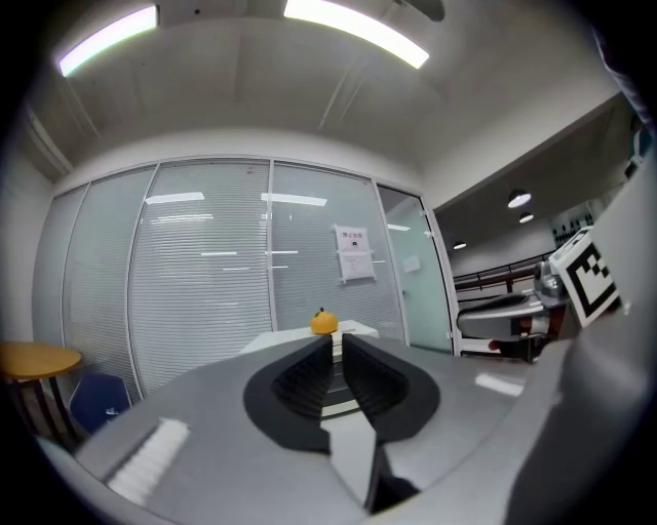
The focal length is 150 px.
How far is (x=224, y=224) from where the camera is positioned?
935mm

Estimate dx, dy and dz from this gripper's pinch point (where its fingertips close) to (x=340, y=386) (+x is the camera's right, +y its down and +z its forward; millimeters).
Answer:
(22, 357, 309)

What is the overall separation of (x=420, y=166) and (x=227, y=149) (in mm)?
2640

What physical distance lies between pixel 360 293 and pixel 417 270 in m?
1.303

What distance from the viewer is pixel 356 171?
4.957ft

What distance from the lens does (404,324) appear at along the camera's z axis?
1261 mm

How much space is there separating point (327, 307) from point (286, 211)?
2.568ft

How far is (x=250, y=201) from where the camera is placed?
1.048 m

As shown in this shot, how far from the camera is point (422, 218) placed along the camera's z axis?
1.907 metres

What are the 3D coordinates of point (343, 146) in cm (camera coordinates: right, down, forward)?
(14.7, -136.9, 159.2)

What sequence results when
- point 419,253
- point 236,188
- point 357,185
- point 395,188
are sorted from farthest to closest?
point 419,253, point 395,188, point 357,185, point 236,188

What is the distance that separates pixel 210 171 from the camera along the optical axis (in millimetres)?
972

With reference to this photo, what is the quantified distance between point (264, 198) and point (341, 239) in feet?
2.269

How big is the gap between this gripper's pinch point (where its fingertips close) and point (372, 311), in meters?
1.191

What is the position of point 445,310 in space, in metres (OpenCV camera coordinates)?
(1.449, 0.637, 1.653)

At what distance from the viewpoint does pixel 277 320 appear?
92.5 cm

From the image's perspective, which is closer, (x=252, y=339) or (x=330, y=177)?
(x=252, y=339)

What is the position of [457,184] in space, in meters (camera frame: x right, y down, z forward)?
(1.667, -1.012, 1.577)

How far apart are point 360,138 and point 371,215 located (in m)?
1.261

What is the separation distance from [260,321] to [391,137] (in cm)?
309.9

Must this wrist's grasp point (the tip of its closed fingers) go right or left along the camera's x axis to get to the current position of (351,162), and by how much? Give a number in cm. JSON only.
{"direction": "right", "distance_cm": 22.2}

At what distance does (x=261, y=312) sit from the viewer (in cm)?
89.4

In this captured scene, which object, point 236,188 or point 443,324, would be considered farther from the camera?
point 443,324

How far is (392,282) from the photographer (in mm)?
1347

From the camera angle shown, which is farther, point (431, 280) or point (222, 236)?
point (431, 280)

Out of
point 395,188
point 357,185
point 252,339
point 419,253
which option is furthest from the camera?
point 419,253

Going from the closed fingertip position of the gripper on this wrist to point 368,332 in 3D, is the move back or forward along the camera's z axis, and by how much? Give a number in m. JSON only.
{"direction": "forward", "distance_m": 0.321}
